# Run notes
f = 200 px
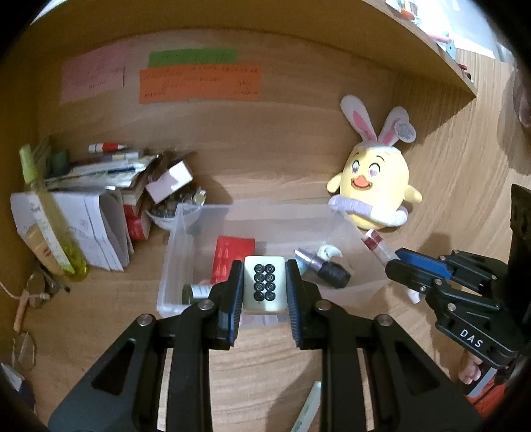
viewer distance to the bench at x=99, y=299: 200 millimetres
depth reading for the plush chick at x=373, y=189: 336 millimetres
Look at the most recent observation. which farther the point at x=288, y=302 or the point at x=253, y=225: The point at x=253, y=225
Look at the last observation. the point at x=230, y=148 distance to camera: 358 millimetres
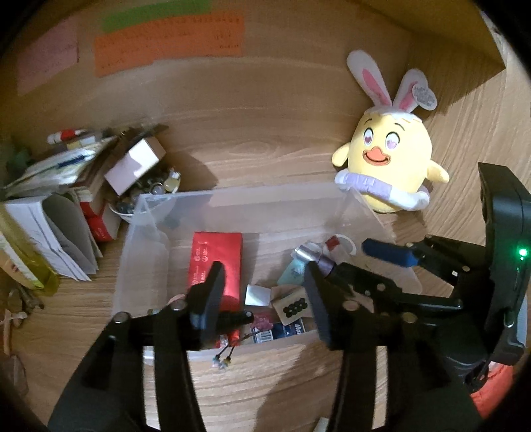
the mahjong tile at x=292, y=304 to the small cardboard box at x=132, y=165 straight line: 230 millimetres
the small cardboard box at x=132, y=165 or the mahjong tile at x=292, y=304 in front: The mahjong tile
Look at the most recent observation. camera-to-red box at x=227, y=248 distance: 214 millimetres
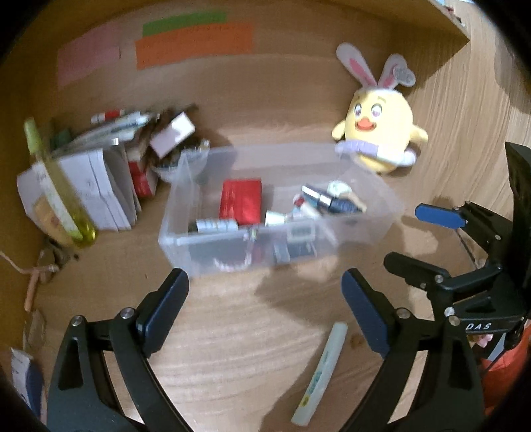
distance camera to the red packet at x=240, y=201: 271 millimetres
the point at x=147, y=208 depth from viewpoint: 298 millimetres
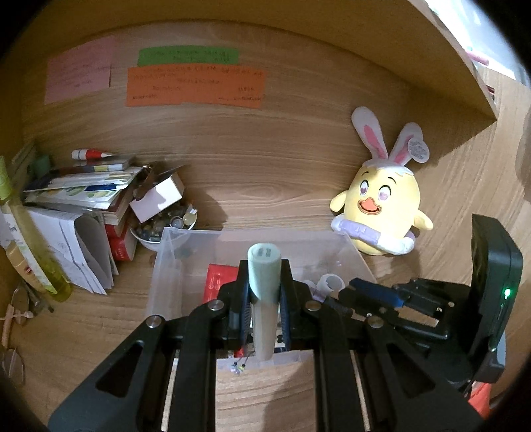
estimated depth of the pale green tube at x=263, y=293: 99 millimetres
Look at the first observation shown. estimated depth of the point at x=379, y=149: 333 millimetres
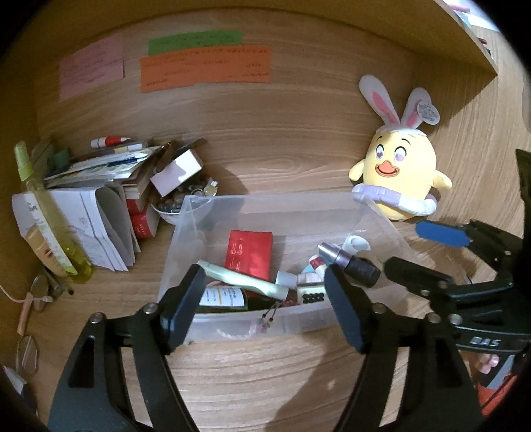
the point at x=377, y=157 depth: 320 millimetres
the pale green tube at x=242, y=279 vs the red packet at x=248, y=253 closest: The pale green tube
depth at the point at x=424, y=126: 292 millimetres
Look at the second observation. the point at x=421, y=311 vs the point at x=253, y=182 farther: The point at x=253, y=182
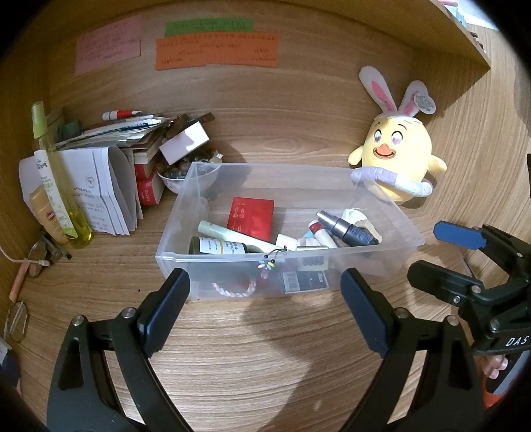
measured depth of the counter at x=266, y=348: 155 millimetres
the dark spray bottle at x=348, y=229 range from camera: 237 millimetres
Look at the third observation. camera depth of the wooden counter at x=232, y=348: 161 millimetres
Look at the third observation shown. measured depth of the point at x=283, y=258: 217 millimetres
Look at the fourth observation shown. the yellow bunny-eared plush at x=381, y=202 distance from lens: 304 millimetres
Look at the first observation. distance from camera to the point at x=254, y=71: 283 millimetres
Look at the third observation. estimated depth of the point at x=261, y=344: 165 millimetres
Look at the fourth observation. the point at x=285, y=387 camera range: 166 millimetres
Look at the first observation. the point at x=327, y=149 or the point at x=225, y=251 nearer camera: The point at x=225, y=251
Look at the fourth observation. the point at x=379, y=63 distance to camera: 251 millimetres
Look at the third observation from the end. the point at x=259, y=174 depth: 352 millimetres
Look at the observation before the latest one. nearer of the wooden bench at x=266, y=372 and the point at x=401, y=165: The wooden bench at x=266, y=372
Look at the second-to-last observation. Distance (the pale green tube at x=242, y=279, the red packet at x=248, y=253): 41 millimetres
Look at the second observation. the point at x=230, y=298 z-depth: 188 millimetres
